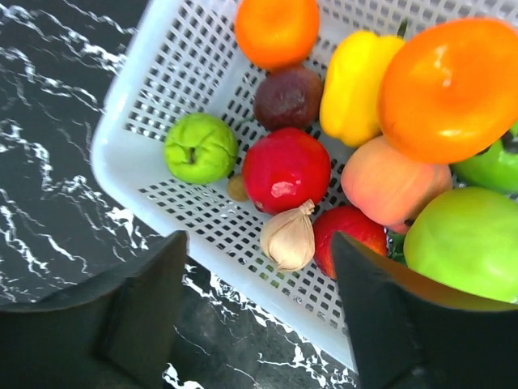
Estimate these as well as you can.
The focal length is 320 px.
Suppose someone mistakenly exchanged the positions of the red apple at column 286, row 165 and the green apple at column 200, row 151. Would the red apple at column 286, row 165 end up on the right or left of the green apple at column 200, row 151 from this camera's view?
left
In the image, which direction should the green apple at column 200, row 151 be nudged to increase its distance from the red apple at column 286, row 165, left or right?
left
